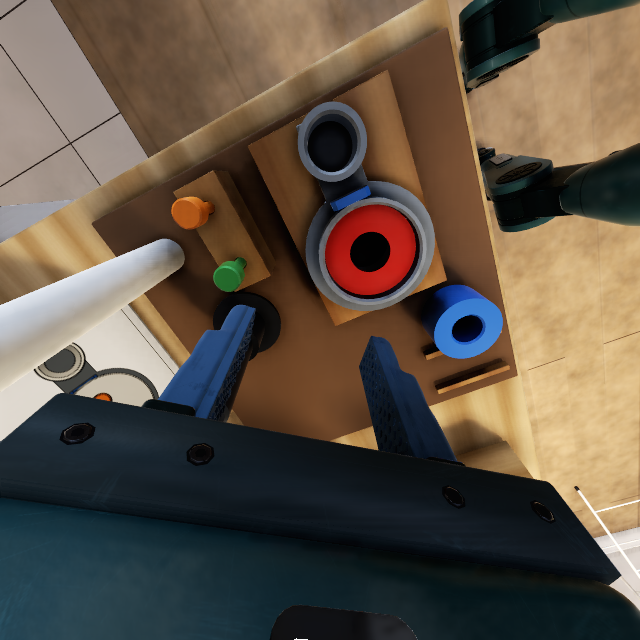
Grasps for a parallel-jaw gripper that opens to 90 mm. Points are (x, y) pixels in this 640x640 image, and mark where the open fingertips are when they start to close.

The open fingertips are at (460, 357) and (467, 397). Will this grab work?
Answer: Yes

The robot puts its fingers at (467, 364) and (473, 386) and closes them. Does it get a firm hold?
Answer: Yes

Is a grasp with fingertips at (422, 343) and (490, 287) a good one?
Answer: Yes

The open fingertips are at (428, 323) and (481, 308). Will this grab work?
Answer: No

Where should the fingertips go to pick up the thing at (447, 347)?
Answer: [[420, 345], [492, 285]]

